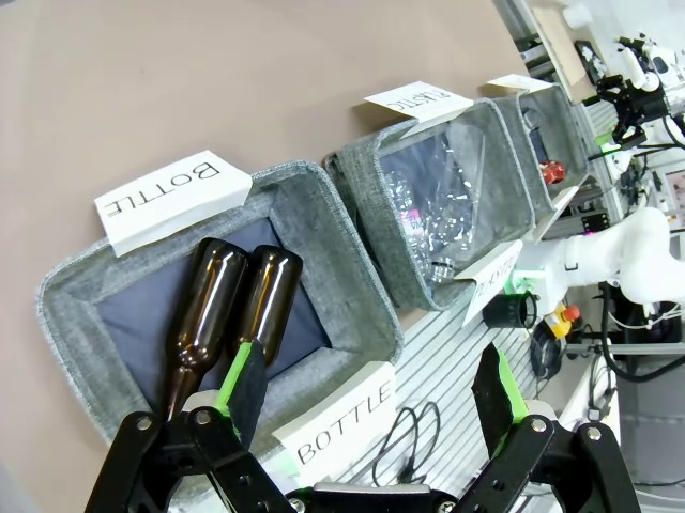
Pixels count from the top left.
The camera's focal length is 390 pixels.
Of the red can seen at (553, 172) and pixel (340, 265), the one farther from the camera is the red can seen at (553, 172).
The z-distance from the camera to the BOTTLE basket seen at (353, 310) is 41 centimeters.
Taking pixel (85, 197) as the reference, pixel (263, 137) is farther away by 11 centimeters.
Relative to the camera, pixel (339, 330) sits at a depth of 43 centimeters.
The camera is separated from pixel (591, 45) by 157 centimeters.
The distance between the lens and pixel (151, 60) is 34 centimeters.
In camera coordinates, pixel (319, 327) has a depth of 44 centimeters.
The segment joining the BOTTLE basket seen at (353, 310) and pixel (263, 137) has a length of 22 centimeters.
